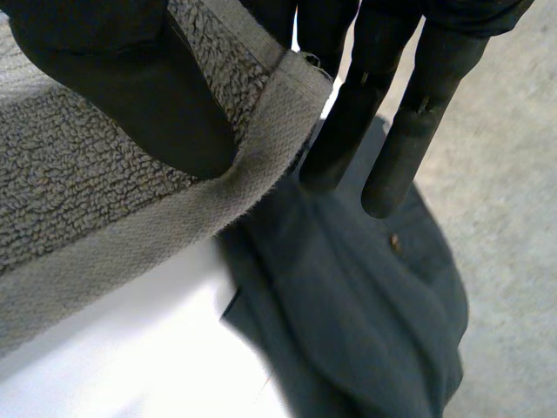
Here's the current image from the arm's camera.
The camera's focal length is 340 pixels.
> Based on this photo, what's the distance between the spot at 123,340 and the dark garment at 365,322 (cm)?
About 13.1cm.
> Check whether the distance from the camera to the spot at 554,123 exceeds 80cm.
Nope.
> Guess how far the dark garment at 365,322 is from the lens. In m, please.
Its depth is about 0.201m.
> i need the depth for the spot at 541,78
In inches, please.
It's about 17.6in away.
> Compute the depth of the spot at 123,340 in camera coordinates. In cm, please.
Roughly 15.3cm from the viewpoint.
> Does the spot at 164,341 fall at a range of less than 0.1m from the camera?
Nope.
